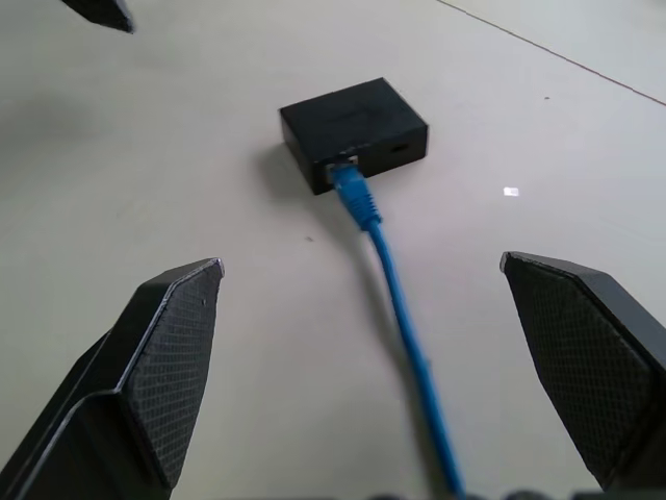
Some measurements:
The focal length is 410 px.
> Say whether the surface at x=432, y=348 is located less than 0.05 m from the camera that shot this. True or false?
False
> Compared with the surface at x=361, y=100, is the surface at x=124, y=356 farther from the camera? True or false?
False
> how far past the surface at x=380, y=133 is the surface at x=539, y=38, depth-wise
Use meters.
0.057
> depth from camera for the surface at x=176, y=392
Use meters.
0.070
